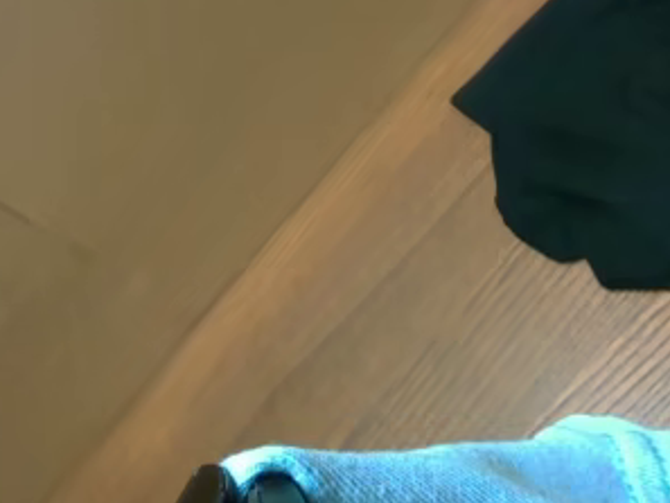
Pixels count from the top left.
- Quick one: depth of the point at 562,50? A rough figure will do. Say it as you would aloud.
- seven hundred nineteen millimetres
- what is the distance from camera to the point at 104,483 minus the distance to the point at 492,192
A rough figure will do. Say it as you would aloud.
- one hundred twenty-two millimetres
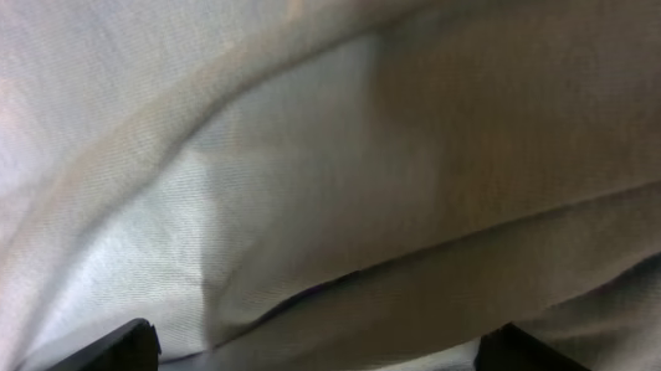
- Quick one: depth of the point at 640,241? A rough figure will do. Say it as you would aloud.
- seventy-five millimetres
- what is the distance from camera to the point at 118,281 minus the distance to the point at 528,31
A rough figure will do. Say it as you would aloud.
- sixty-three millimetres
